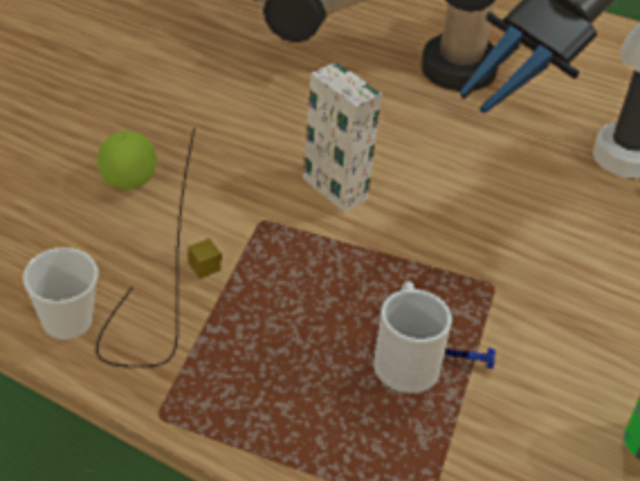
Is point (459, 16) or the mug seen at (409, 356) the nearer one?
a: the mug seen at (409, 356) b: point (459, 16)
a
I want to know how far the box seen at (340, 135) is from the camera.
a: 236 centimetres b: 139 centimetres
b
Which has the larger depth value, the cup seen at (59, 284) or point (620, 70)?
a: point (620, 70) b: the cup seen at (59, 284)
a
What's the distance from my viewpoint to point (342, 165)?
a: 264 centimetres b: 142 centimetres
b
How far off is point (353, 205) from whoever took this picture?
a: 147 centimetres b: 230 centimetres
a
